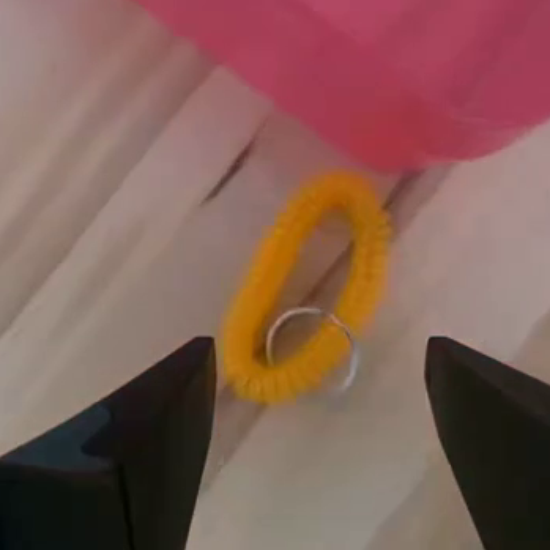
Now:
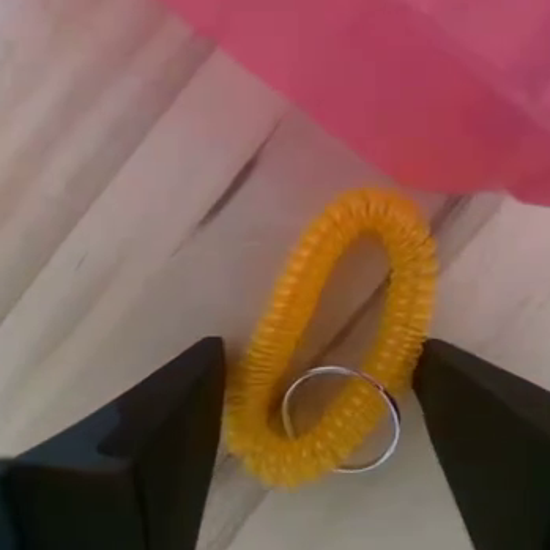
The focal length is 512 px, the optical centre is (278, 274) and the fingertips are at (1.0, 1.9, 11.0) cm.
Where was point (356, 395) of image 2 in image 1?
[325, 334]
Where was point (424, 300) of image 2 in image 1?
[381, 258]
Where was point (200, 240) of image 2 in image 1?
[205, 212]
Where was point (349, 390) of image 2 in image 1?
[320, 329]
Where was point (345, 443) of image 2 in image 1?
[316, 371]
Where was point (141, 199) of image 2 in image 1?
[159, 183]
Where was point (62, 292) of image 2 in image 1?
[94, 259]
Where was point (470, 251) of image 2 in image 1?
[423, 213]
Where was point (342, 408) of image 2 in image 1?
[315, 345]
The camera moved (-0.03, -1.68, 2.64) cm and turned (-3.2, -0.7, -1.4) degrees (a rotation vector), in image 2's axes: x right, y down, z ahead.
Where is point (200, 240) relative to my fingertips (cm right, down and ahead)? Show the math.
Match in image 1: (205, 212)
Lens distortion: small
Without the rotation = (205, 212) rotated by (3.2, 0.7, 1.4) degrees = (213, 181)
Shift in y = 181 - 240 = -59 px
Pixels from centre = 181 - 274 = -93 px
Depth = (focal length × move down - pixels from centre × move ahead) / shift = (512 × (-1.68) - (-93) × 2.64) / (-59) = (-860.16 - (-245.52)) / (-59) = -614.64 / (-59) = 10.4 cm
Right of the camera = (x - centre x) × depth / focal length = (200 - 278) × 10.4 / 512 = -1.6 cm
Down from the camera = (y - centre y) × depth / focal length = (240 - 274) × 10.4 / 512 = -0.7 cm
From the fingertips = (right, down, depth) - fingertips = (-1.6, -0.7, 10.4) - (1.0, 1.9, 11.0) = (-2.6, -2.6, -0.6) cm
Between the fingers? no
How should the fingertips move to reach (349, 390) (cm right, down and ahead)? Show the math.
Match in image 1: (320, 329)
Lens distortion: small
Without the rotation = (320, 329) rotated by (3.2, 0.7, 1.4) degrees = (325, 301)
Shift in y = 301 - 390 = -89 px
Pixels from centre = 301 - 274 = 27 px
Depth = (focal length × move down - pixels from centre × move ahead) / shift = (512 × (-1.68) - 27 × 2.64) / (-89) = (-860.16 - 71.28) / (-89) = -931.44 / (-89) = 10.5 cm
Right of the camera = (x - centre x) × depth / focal length = (349 - 278) × 10.5 / 512 = 1.5 cm
Down from the camera = (y - centre y) × depth / focal length = (390 - 274) × 10.5 / 512 = 2.4 cm
From the fingertips = (right, down, depth) - fingertips = (1.5, 2.4, 10.5) - (1.0, 1.9, 11.0) = (0.5, 0.5, -0.5) cm
Between the fingers? yes
